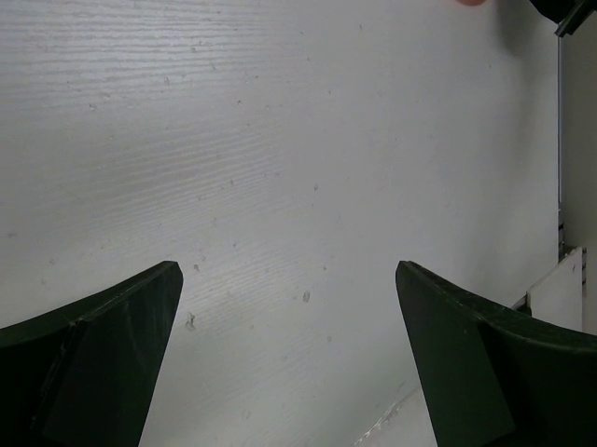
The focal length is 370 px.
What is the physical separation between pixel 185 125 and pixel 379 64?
172 mm

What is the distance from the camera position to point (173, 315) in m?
0.14

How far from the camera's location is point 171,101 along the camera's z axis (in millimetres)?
206

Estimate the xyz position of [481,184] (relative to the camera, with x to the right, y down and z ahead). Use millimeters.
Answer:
(203, -50, 408)

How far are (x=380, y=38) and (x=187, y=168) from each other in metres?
0.19

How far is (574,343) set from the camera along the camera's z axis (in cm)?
6.5

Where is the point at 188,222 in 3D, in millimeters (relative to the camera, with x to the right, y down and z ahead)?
(-68, -4, 220)

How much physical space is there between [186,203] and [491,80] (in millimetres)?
359

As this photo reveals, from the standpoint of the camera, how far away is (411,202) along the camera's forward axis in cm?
33.9

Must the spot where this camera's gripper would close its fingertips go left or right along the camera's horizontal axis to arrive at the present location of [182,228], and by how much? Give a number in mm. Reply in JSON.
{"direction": "left", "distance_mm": 65}

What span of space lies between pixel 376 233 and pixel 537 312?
1.242 ft

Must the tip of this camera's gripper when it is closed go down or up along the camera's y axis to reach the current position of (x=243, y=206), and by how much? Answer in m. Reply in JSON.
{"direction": "up", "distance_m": 0.031}

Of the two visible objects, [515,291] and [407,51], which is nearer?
[407,51]

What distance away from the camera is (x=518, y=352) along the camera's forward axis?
0.07 meters

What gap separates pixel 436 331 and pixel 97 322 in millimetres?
94

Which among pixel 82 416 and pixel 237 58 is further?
pixel 237 58

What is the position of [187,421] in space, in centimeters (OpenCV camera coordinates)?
(-7.4, 12.5, 23.5)

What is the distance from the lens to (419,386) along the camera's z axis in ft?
1.25

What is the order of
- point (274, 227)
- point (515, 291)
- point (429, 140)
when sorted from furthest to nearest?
1. point (515, 291)
2. point (429, 140)
3. point (274, 227)

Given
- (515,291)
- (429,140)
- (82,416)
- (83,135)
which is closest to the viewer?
(82,416)

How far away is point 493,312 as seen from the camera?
3.53 inches

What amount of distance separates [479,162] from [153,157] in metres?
0.34

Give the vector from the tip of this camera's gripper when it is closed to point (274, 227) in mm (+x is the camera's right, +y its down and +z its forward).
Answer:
(-13, -17, 107)

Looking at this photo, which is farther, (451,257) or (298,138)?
(451,257)

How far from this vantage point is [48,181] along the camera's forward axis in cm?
17.7

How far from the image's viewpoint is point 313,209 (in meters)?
0.27

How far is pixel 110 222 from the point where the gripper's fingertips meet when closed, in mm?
109
